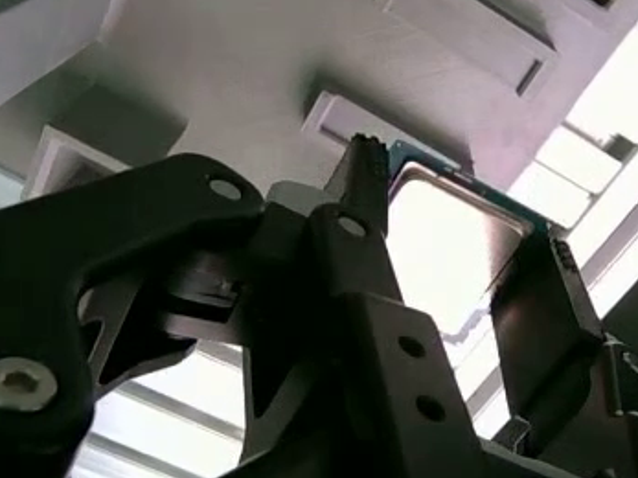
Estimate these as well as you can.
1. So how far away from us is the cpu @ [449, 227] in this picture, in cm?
14.7 centimeters
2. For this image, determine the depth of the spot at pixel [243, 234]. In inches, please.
4.4 inches
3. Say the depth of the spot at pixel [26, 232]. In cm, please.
8.8 centimeters
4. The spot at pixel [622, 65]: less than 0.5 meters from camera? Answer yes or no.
Yes
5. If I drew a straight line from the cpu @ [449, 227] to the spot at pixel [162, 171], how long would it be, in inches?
2.5 inches
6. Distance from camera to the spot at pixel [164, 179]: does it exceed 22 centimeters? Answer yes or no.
No
